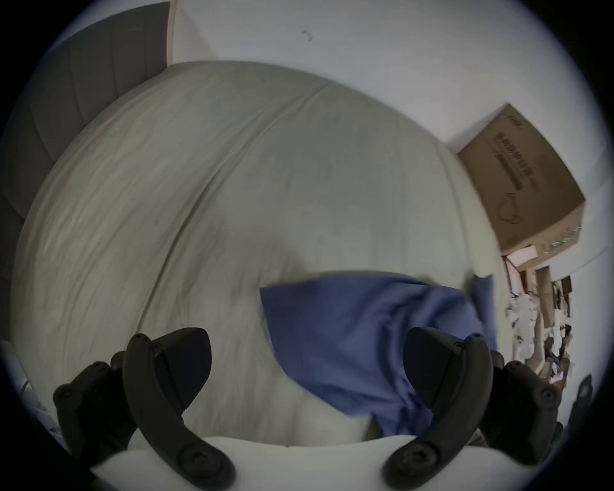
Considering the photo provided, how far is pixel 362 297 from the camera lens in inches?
7.37

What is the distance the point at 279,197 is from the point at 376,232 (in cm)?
13.5

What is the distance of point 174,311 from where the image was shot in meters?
0.130

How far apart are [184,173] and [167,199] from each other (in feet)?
0.145

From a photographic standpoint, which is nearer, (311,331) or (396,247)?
(311,331)

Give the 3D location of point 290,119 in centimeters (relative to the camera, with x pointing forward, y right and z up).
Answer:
(29.3, -3.2, 24.5)

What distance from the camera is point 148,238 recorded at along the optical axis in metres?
0.146

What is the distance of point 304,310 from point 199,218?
5.69 inches

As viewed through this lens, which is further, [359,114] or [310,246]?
[359,114]

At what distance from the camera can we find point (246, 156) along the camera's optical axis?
22.4 cm

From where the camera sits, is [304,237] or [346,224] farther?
[346,224]

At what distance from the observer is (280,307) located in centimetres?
16.0

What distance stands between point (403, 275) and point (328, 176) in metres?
0.174

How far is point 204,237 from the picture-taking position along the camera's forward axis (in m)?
0.166

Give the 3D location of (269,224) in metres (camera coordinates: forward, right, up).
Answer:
(0.193, -0.041, 0.023)

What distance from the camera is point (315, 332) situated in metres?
0.160

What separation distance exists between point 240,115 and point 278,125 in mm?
75

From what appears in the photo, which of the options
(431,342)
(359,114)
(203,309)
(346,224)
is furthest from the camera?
(359,114)

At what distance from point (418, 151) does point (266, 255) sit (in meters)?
0.534

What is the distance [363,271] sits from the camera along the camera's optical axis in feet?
0.667

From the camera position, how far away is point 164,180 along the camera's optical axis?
0.575 ft

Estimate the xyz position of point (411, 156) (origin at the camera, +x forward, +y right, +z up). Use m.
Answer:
(0.389, 0.273, 0.236)

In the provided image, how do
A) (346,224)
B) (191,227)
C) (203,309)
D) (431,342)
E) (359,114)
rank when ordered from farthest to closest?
(359,114) > (346,224) > (191,227) > (203,309) > (431,342)
